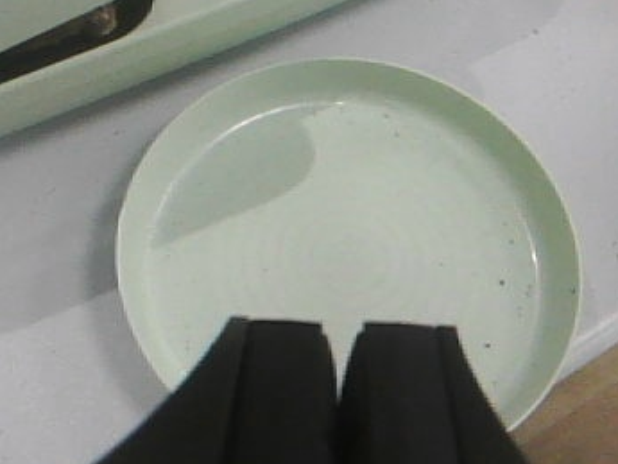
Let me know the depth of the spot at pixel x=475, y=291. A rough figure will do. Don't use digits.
Thirty-six centimetres.

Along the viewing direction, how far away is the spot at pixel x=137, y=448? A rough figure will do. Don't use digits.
Nine centimetres.

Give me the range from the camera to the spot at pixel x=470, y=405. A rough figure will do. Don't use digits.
Ten centimetres.

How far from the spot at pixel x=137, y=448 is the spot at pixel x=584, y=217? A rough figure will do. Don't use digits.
Thirty-four centimetres.

